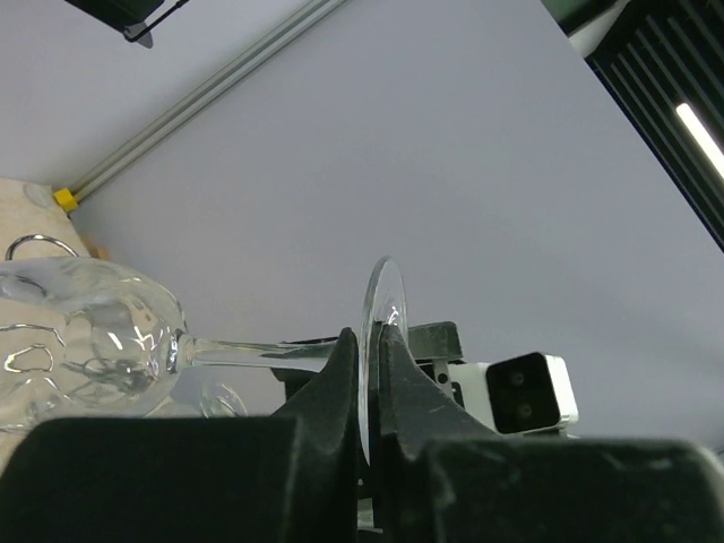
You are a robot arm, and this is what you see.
Out of the spot at (128, 258) and the spot at (513, 141), which is closer in? Answer: the spot at (513, 141)
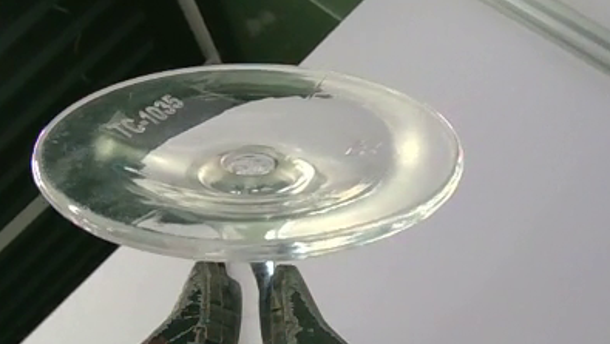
Out of the spot at (416, 286) and the spot at (430, 31), which is closer in? Answer: the spot at (416, 286)
